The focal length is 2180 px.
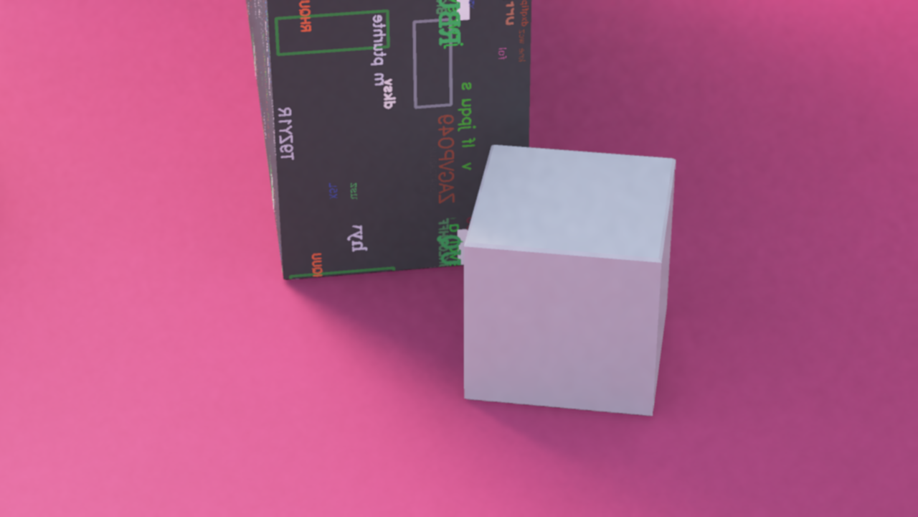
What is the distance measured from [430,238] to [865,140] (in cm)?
11.3

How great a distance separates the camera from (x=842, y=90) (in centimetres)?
52.0

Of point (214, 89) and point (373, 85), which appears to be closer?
point (373, 85)

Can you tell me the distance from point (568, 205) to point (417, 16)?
48 mm

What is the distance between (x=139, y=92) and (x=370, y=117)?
10.5cm

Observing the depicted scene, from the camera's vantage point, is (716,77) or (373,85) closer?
(373,85)

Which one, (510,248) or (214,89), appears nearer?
(510,248)

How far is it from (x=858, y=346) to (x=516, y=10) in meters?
0.095

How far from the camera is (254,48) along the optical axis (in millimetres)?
515

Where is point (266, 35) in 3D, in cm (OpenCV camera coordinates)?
(-3.8, -4.4, 43.5)

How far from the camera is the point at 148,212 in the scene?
0.476m

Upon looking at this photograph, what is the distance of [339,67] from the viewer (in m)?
0.427

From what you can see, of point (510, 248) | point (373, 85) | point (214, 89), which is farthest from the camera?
point (214, 89)

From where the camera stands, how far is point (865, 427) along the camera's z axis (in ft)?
1.354

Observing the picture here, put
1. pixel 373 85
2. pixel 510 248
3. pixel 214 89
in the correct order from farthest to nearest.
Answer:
pixel 214 89, pixel 373 85, pixel 510 248

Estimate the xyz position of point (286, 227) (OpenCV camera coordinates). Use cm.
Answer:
(-3.5, -0.6, 44.6)

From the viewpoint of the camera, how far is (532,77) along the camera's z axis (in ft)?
1.725

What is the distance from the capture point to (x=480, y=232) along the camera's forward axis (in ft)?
1.322

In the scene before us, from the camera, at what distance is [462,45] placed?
0.429m

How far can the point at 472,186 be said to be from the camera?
0.447 m

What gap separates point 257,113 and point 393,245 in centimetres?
7.5

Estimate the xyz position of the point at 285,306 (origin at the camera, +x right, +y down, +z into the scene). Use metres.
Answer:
(-0.035, 0.010, 0.447)

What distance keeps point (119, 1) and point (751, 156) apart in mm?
172
